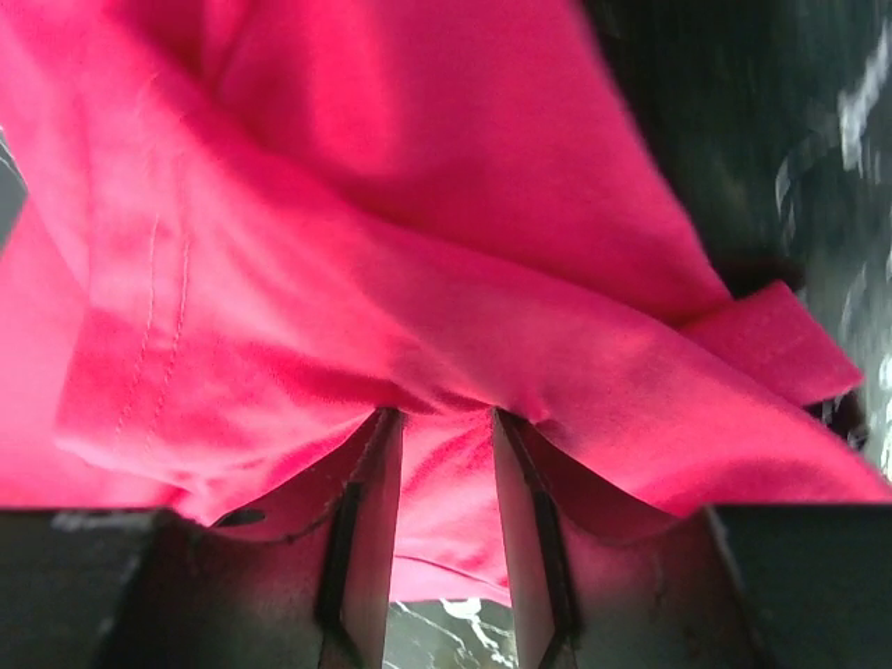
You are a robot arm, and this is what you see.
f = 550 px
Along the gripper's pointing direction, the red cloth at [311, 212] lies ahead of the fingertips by 1.2 cm.
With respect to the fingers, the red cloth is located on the left.
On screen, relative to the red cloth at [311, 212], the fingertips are lower.
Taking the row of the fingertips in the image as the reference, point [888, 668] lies below it.
